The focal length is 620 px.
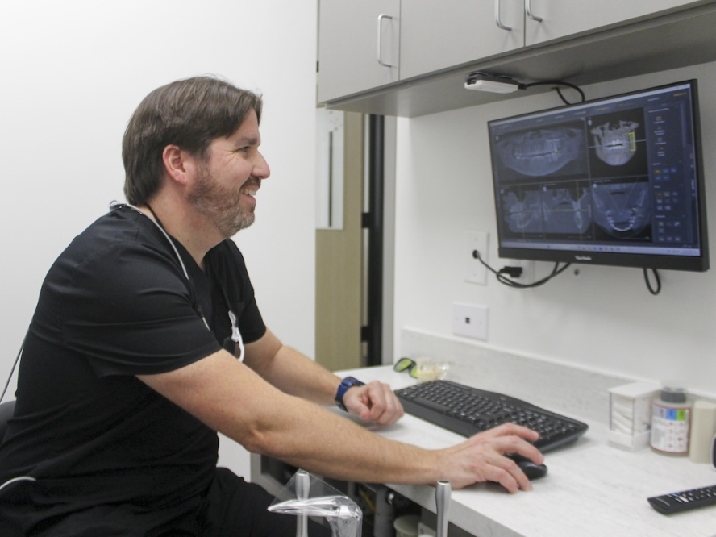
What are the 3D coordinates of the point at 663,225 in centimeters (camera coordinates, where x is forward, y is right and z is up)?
(119, 59, 8)

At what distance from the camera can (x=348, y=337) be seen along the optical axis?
155 inches

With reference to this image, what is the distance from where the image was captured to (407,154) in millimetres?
2019

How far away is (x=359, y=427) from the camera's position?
115 cm

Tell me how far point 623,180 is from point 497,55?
357mm

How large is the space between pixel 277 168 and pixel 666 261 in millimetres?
1487

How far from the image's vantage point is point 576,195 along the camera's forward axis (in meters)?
1.36

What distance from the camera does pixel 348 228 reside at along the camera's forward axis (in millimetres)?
3863

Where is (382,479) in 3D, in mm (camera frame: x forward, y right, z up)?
(1087, 43, -369)

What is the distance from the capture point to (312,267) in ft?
8.02

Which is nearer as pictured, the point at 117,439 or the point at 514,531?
the point at 514,531

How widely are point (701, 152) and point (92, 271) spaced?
1.10 metres

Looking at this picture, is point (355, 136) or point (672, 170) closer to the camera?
point (672, 170)

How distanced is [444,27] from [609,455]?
95cm

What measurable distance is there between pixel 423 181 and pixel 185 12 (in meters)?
1.00

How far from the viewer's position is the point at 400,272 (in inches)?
81.5

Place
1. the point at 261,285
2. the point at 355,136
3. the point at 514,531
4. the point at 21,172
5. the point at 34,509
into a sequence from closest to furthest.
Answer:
the point at 514,531 → the point at 34,509 → the point at 21,172 → the point at 261,285 → the point at 355,136

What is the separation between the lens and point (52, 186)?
1903mm

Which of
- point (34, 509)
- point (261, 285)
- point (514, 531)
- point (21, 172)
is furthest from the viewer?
point (261, 285)

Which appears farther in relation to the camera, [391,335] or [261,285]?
[391,335]

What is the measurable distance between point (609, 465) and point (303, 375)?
2.45 ft

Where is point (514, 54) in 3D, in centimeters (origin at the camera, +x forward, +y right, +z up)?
(121, 30, 42)

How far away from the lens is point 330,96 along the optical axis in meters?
1.71
